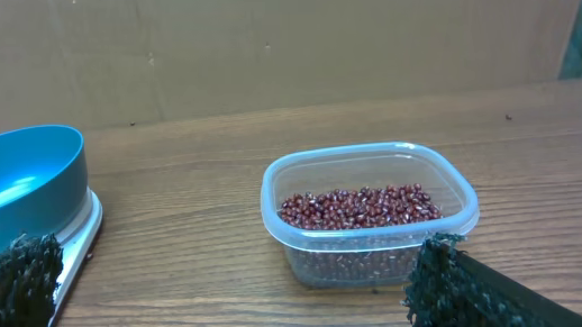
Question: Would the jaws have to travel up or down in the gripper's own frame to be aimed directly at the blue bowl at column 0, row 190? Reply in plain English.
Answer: In the gripper's own frame, the vertical direction toward the blue bowl at column 0, row 190 is down.

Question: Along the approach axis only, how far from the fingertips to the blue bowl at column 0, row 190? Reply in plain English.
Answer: The fingertips would draw even with the blue bowl at column 0, row 190 after a forward move of 265 millimeters.

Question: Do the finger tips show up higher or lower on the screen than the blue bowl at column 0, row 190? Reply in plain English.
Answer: The finger tips are lower in the picture.

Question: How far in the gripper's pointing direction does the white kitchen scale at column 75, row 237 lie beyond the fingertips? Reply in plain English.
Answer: In the gripper's forward direction, the gap from the tips to the white kitchen scale at column 75, row 237 measures 206 millimeters.

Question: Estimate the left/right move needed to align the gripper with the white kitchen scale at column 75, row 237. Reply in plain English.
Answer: Lining my fingers up with the white kitchen scale at column 75, row 237 takes a sideways move of 164 millimeters left.

